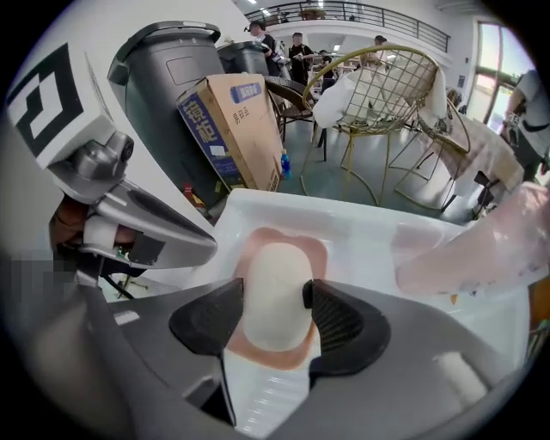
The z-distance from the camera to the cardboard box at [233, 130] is 40.0 cm.
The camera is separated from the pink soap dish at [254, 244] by 14.2 cm.
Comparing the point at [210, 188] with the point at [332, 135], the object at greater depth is the point at [332, 135].
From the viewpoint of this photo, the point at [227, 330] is 7.0 cm away.
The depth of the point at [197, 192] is 64.8 cm.
